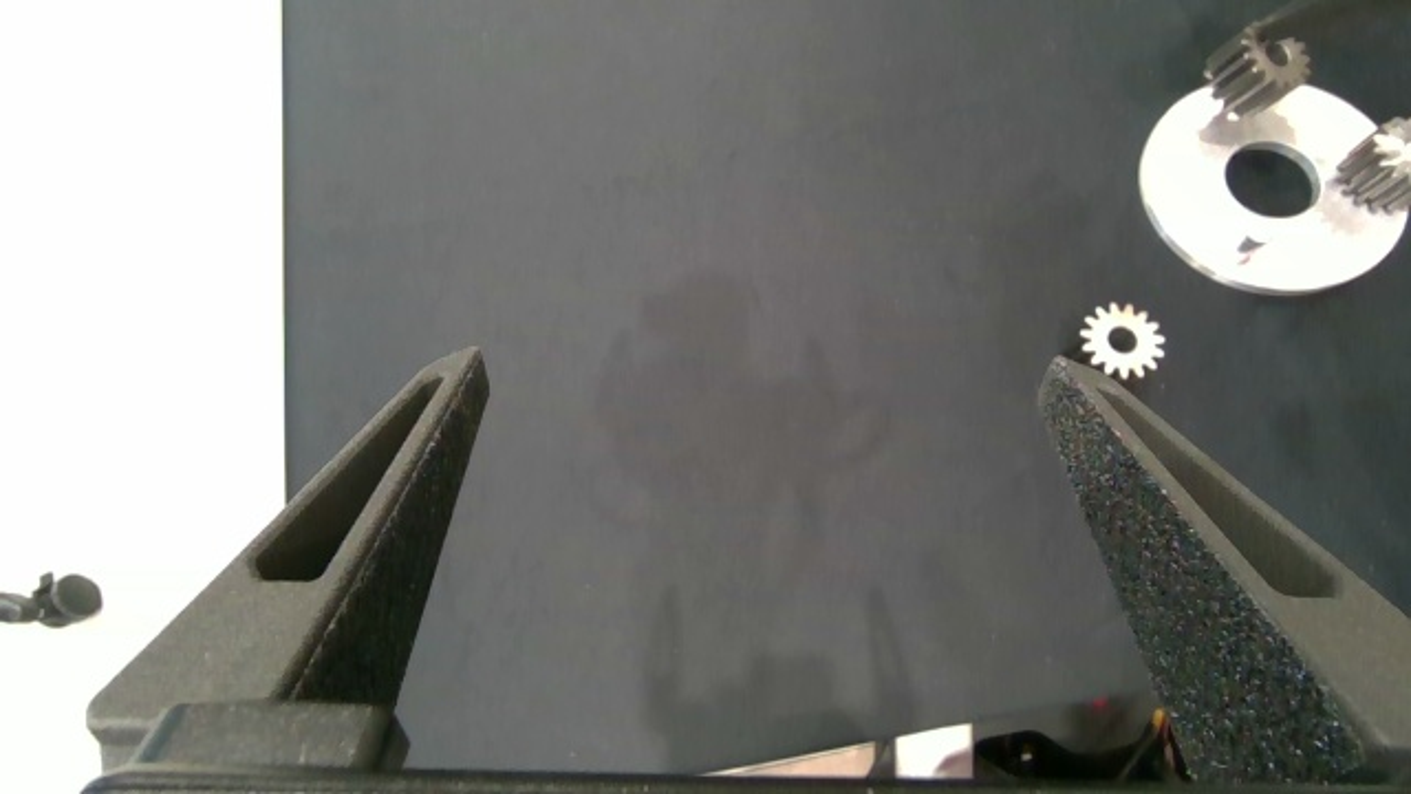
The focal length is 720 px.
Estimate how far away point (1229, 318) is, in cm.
39.8
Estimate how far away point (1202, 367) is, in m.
0.392
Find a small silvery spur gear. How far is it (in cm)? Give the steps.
Position in the image: (1374, 173)
Edges: (1374, 133), (1374, 208)
Apparent span = 208 - 133 = 75 px
Actual span ~ 4.1 cm
Distance = focal length * actual span / apparent span = 720 * 4.1 / 75 = 39.4 cm
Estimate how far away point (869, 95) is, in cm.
45.9
